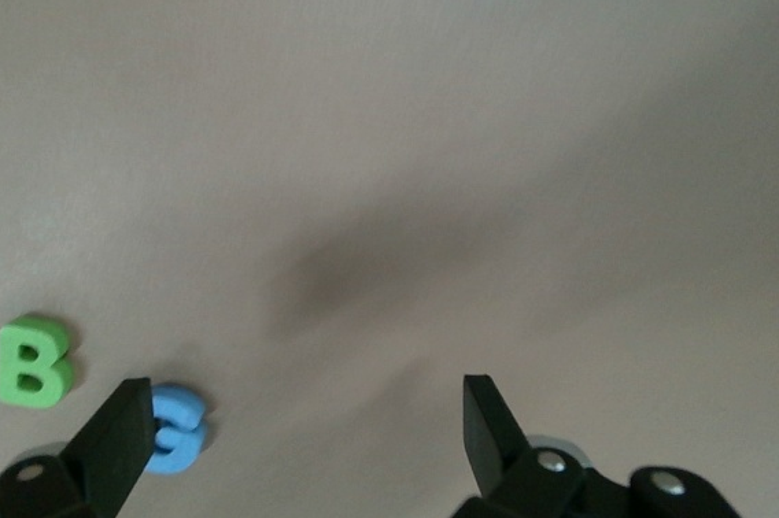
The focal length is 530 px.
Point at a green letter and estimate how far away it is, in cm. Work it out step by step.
Location: (33, 376)
Edges: (34, 407), (37, 318)
Size in pixels = √((37 − 34)² + (407 − 318)²) = 89 px
Real size ≈ 3.3 cm
Distance = focal length × real size / size in pixels = 530 × 3.3 / 89 = 19.7 cm
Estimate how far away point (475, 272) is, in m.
0.186
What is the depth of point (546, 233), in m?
0.183
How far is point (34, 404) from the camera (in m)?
0.193
